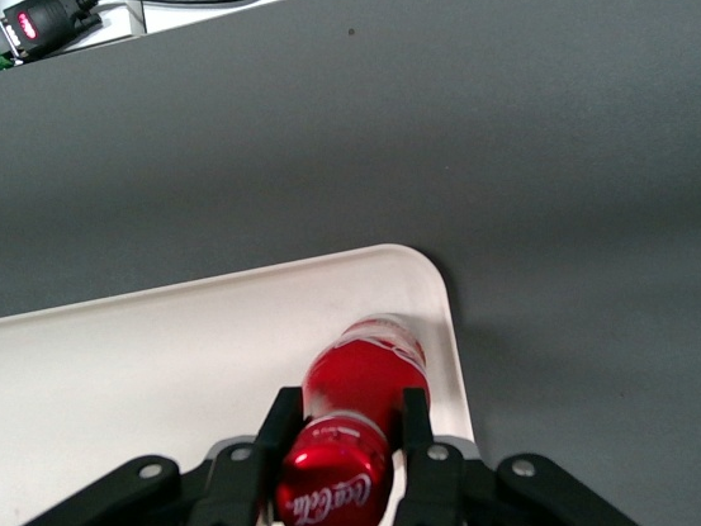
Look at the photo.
Which object has the greater depth, the spot at pixel column 330, row 465 or the tray at pixel column 142, row 361?

The tray at pixel column 142, row 361.

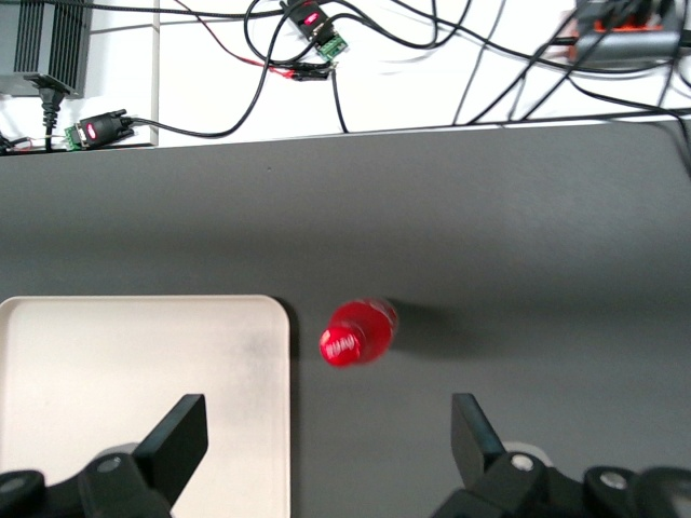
Which object has the greater depth, the cream-white tray at pixel column 140, row 399 or the coke bottle at pixel column 358, row 334?

The cream-white tray.

